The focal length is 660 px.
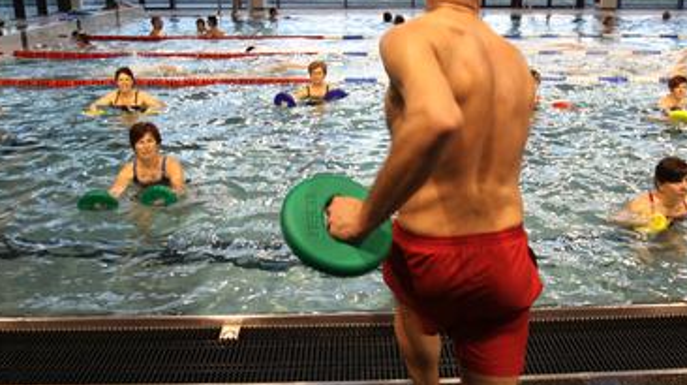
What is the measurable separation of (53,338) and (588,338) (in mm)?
2090

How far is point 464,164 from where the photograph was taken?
1471mm

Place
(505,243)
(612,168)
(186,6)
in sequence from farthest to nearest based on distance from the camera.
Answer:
(186,6) → (612,168) → (505,243)

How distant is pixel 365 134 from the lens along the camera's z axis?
7109 mm

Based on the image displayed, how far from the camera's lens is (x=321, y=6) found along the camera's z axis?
21.4 meters

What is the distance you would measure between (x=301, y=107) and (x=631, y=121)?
3.94 meters

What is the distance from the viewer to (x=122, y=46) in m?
13.8

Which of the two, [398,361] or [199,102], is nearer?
[398,361]

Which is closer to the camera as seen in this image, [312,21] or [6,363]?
[6,363]

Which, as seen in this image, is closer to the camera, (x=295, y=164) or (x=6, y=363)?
(x=6, y=363)

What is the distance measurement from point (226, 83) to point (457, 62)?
28.4ft

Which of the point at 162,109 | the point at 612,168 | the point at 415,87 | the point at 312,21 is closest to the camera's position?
the point at 415,87

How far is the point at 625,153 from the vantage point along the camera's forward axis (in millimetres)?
6250

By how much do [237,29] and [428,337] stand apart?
15619 millimetres

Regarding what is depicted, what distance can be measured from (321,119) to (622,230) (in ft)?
13.2

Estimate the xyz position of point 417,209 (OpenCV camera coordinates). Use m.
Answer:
(0.18, 0.04, 1.54)

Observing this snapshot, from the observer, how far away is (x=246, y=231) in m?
4.68

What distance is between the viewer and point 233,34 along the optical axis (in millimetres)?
15295

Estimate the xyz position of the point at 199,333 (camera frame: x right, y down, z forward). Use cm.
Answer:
(-56, 55, 268)

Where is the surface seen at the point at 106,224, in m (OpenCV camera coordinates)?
(-1.67, 0.22, 4.80)

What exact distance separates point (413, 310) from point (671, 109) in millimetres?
6872

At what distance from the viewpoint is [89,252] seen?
4.36 m

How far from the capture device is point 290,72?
34.8 ft
